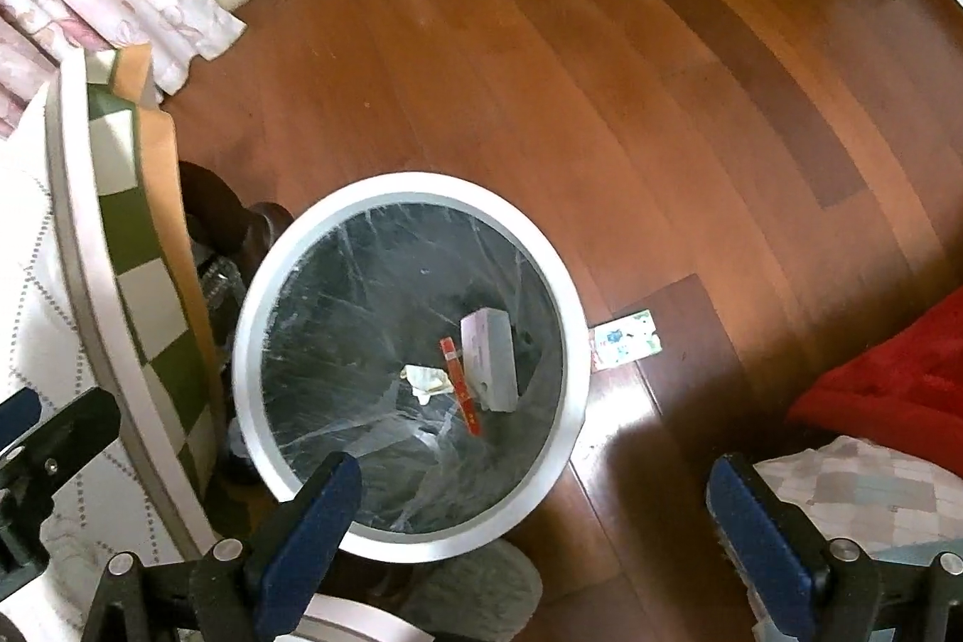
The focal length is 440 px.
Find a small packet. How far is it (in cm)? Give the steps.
Pixel: (625, 341)
Edges: (614, 319), (629, 363)
Span in pixels = √((629 − 614)² + (363 − 319)²) = 46 px
Actual span ≈ 5.2 cm
Depth = focal length × actual span / span in pixels = 440 × 5.2 / 46 = 49.7 cm
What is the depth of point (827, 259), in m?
0.507
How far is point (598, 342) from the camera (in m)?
0.491
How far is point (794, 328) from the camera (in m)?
0.500
